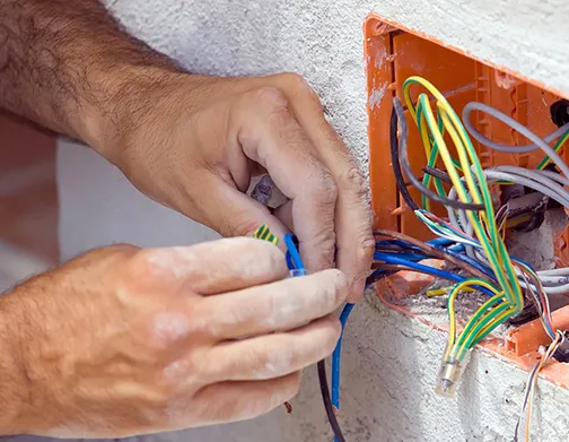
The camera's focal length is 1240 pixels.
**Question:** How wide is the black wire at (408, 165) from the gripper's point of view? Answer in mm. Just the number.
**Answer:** 3

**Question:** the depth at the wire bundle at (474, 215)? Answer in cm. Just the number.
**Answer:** 57.4

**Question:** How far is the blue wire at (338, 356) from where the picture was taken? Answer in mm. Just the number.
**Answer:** 655

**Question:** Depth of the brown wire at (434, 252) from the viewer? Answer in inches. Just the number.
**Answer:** 24.4

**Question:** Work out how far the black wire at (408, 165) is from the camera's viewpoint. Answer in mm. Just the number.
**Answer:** 564

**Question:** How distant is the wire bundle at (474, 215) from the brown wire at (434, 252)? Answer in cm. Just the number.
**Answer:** 5.2

